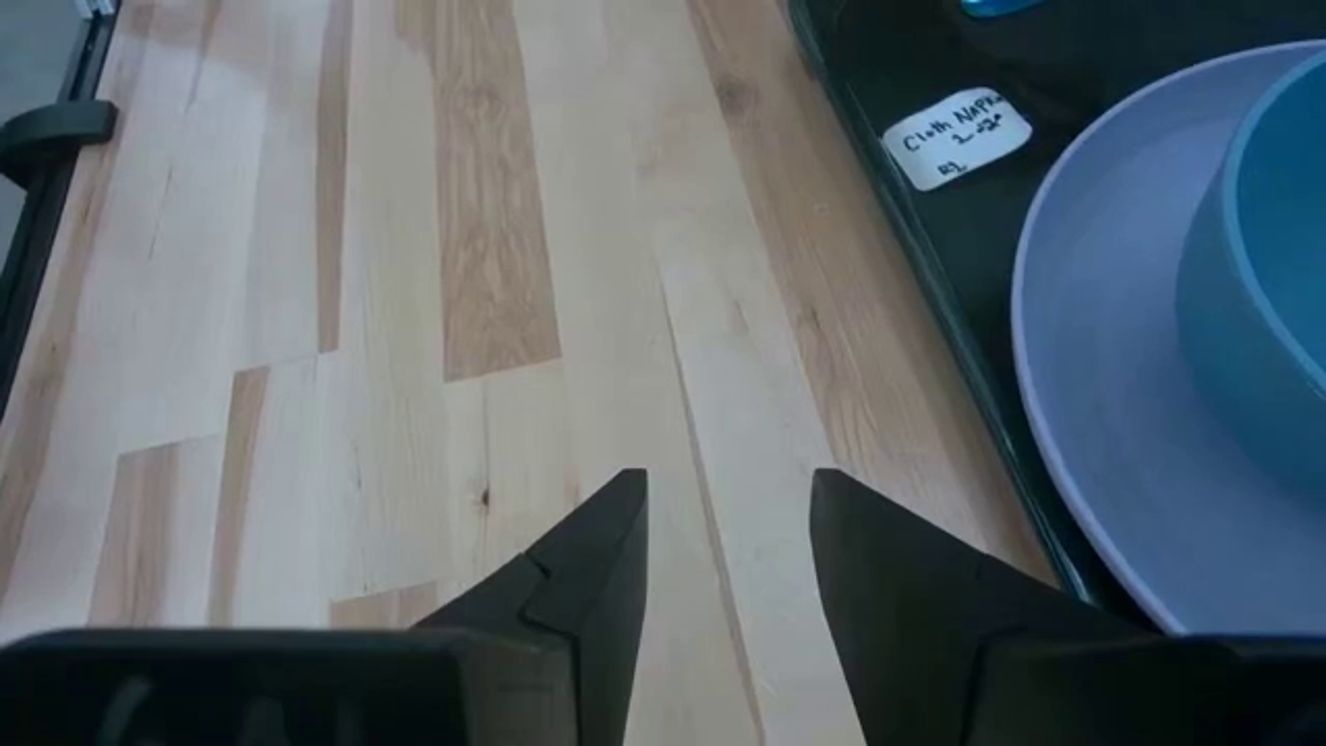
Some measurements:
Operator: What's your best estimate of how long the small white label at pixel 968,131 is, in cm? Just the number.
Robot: 5.3
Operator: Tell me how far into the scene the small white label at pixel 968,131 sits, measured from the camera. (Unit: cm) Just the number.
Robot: 26.9
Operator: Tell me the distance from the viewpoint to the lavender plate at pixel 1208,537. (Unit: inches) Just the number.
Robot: 7.3
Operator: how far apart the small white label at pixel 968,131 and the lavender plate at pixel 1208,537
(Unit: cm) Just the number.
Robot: 17.1
